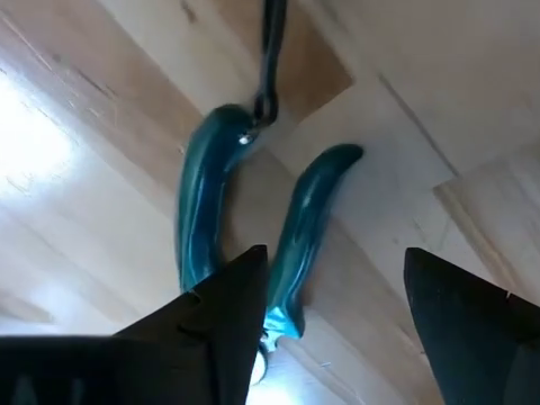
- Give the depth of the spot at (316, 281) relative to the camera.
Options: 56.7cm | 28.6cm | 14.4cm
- 14.4cm
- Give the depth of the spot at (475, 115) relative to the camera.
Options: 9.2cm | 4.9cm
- 9.2cm
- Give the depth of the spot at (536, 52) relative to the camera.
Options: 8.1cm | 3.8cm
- 8.1cm
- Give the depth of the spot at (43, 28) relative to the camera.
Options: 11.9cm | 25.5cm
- 11.9cm
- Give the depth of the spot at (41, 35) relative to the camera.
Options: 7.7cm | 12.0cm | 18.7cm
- 12.0cm
